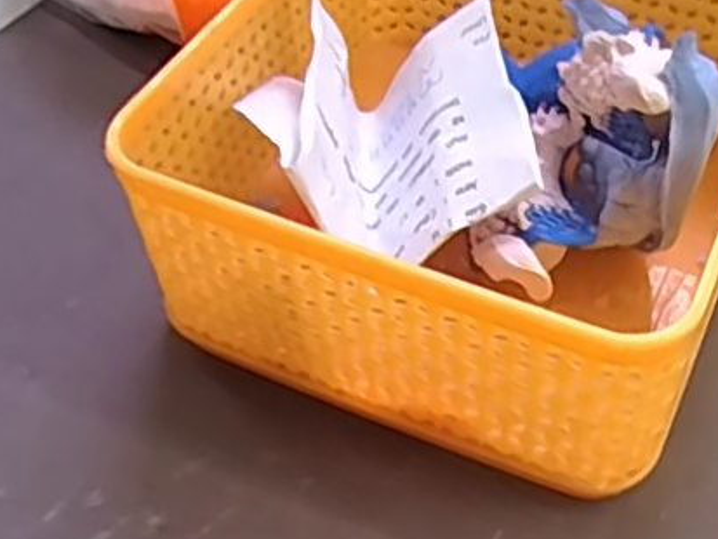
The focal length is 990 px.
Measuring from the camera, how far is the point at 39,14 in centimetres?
35.4

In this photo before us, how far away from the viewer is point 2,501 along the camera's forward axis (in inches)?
9.25

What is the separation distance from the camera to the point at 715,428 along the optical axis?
0.228 meters

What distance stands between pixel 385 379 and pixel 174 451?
5.5 centimetres

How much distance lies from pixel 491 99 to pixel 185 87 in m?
0.071

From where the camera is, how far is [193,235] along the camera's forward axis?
8.51 inches

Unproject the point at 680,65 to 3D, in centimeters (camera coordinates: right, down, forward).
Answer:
(6.8, -4.3, 20.2)

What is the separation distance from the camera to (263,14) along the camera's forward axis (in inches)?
10.00

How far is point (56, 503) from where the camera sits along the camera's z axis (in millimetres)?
233

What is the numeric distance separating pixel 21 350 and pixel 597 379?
0.153 meters

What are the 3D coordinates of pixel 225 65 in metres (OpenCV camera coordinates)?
(-0.032, -0.050, 0.246)

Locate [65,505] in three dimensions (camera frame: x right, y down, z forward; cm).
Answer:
(-6.5, 5.3, 23.2)

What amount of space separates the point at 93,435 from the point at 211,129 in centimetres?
7.8

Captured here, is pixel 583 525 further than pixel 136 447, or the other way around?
pixel 136 447

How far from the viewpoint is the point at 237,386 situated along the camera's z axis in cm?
25.1

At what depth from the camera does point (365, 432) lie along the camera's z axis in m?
0.237

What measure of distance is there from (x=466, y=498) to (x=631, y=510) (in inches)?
1.47

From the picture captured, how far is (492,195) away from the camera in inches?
8.71

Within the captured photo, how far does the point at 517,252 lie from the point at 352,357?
0.043 meters

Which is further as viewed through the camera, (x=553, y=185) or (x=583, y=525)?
(x=553, y=185)
